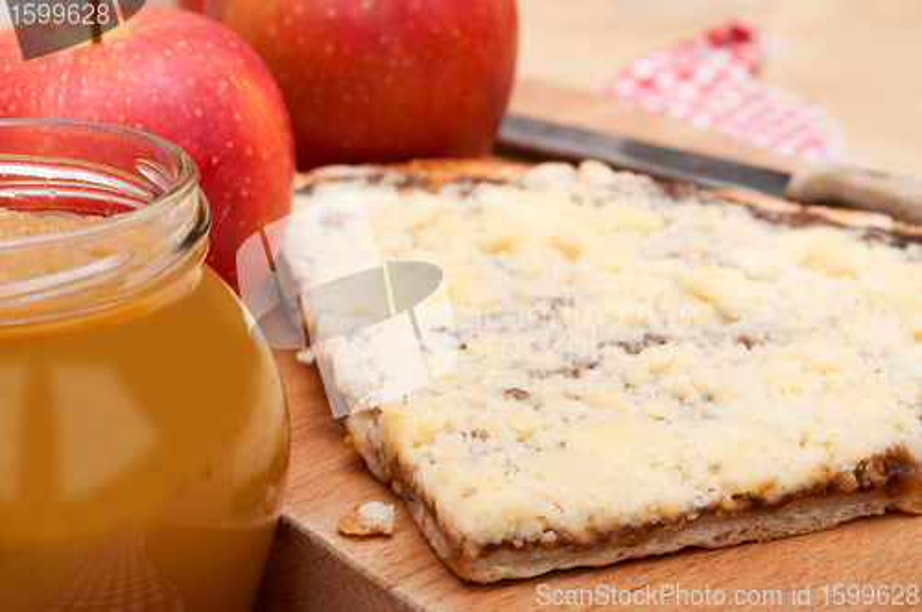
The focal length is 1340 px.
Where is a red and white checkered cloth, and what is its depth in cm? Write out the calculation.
Location: (727, 93)
Endpoints: (633, 61), (841, 139)
Apparent size = √((841 - 633)² + (139 - 61)²) = 222 px
Real size ≈ 9.3 cm
Distance = focal length · real size / apparent size = 1340 · 9.3 / 222 = 56.1 cm
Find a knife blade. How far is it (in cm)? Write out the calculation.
Location: (635, 155)
Endpoints: (502, 129), (786, 185)
Apparent size = √((786 - 502)² + (185 - 129)²) = 289 px
Real size ≈ 8.7 cm
Distance = focal length · real size / apparent size = 1340 · 8.7 / 289 = 40.3 cm
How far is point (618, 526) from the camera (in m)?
0.27
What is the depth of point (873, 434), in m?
0.28
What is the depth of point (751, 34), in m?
0.61
